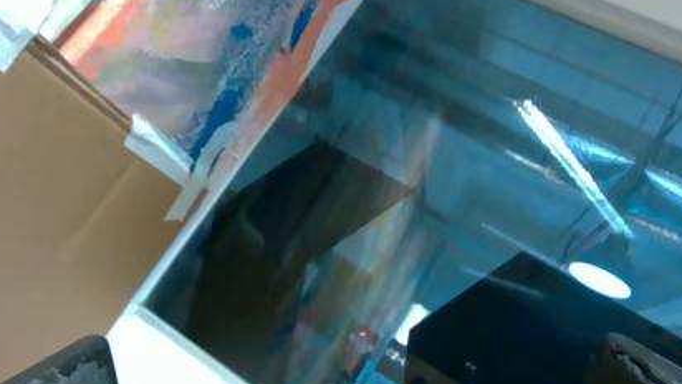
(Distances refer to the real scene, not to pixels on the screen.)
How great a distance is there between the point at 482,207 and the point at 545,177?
0.416ft

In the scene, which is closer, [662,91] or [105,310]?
[105,310]

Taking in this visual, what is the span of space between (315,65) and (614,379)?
102.6cm

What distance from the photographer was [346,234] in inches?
37.27

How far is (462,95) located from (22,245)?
756mm

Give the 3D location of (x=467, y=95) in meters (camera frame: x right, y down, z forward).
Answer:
(0.241, -0.184, 1.013)

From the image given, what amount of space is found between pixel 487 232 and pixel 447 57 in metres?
0.357

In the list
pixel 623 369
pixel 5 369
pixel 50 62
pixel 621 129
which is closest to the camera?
pixel 623 369

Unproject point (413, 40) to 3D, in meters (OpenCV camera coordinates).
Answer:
(0.144, -0.302, 1.061)

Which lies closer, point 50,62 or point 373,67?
point 50,62

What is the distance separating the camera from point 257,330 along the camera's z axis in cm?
91.2

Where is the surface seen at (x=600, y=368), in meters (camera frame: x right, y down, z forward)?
(0.042, 0.029, 0.087)

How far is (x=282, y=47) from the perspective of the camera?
3.057 feet

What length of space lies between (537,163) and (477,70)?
0.215m

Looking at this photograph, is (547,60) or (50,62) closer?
(50,62)

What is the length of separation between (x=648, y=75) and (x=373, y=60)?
1.705 ft

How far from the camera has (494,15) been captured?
3.487ft

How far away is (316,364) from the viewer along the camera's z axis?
88.3 cm

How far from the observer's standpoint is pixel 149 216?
0.836 metres

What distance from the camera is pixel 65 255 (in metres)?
0.714

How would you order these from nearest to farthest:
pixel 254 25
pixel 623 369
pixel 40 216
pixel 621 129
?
pixel 623 369 → pixel 40 216 → pixel 254 25 → pixel 621 129

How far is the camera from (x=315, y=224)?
96.0 centimetres

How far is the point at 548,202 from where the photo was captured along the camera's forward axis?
0.932m
